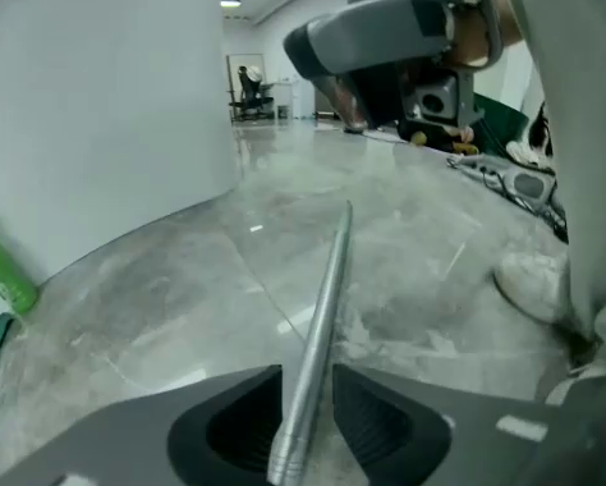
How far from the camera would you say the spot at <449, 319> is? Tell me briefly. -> Around 6.9 in.
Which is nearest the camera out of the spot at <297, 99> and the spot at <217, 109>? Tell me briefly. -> The spot at <217, 109> is in front.
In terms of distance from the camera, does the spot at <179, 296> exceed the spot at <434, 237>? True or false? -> False
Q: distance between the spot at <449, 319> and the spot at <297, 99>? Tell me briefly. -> Just about 164.4 in.
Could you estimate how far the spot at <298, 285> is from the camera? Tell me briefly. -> That's 8.8 in.
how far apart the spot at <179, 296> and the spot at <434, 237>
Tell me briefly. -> About 16.1 in.
